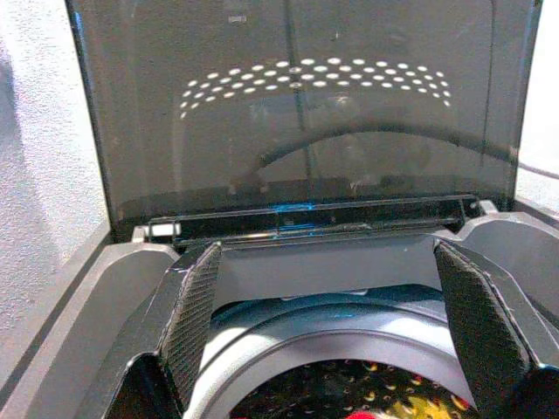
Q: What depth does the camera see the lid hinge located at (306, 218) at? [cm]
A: 37
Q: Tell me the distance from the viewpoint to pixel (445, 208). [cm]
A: 38
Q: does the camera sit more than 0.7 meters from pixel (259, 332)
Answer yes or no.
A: No
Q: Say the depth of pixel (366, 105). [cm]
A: 36
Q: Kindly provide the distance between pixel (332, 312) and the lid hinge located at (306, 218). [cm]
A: 15
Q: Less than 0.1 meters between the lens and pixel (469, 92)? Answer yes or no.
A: No
